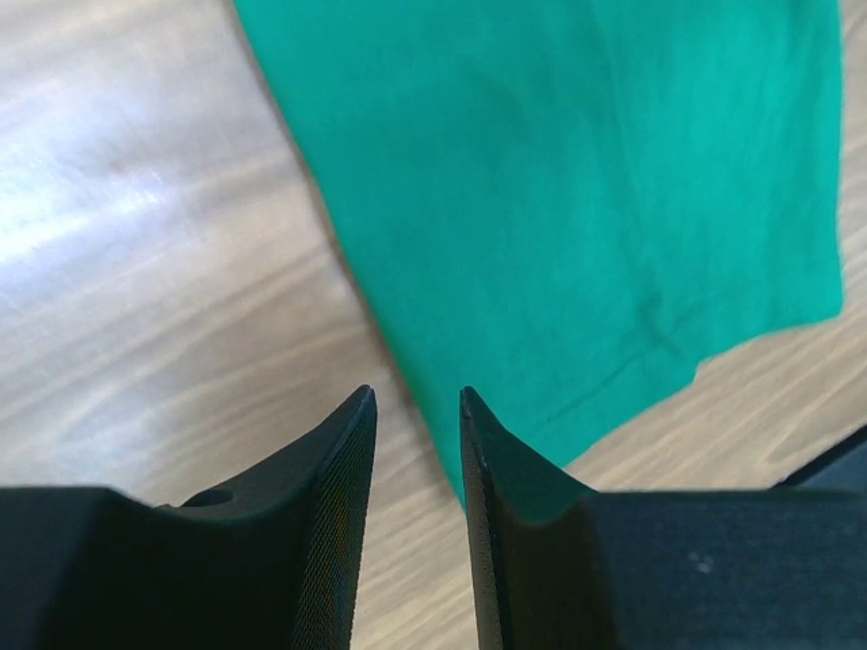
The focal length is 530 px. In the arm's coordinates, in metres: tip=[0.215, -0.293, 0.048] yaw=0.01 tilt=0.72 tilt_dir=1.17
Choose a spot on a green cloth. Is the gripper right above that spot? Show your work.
Green cloth: pixel (579, 192)
Where the gripper would land: (385, 365)
Offset right in the picture ≈ 0.070 m
Offset up in the picture ≈ 0.057 m
Picture right, in the arm's axes = (cos(yaw), sin(yaw)) = (cos(0.01), sin(0.01)) = (1.000, 0.010)
Picture up, in the arm's axes = (-sin(yaw), cos(yaw)) = (-0.010, 1.000)
Move = offset right · picture right + offset up · picture up = 0.070 · (1.000, 0.010) + 0.057 · (-0.010, 1.000) = (0.069, 0.058) m
Target = tip + move = (0.215, -0.293) + (0.069, 0.058) = (0.284, -0.235) m
Distance to move = √(0.069² + 0.058²) = 0.090 m
Lined up (within 0.02 m)? 0.090 ≥ 0.02, so no
